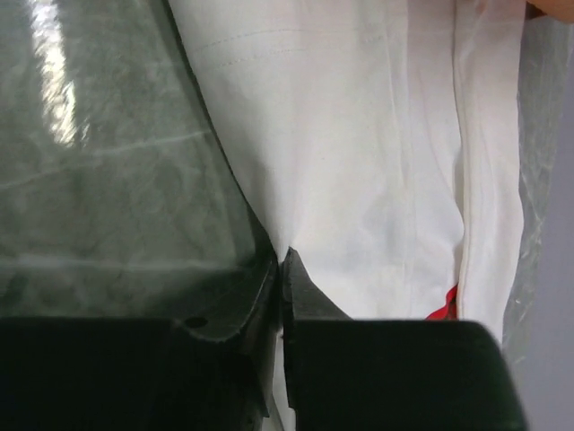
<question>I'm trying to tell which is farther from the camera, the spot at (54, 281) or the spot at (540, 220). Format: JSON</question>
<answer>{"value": "spot at (540, 220)"}</answer>
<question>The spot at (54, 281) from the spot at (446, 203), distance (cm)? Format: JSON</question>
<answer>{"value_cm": 22.7}</answer>
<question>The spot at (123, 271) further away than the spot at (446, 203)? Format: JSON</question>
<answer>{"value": false}</answer>
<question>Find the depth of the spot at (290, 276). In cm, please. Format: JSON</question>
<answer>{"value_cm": 11.0}</answer>
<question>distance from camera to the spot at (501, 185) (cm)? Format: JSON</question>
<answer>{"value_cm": 29.4}</answer>
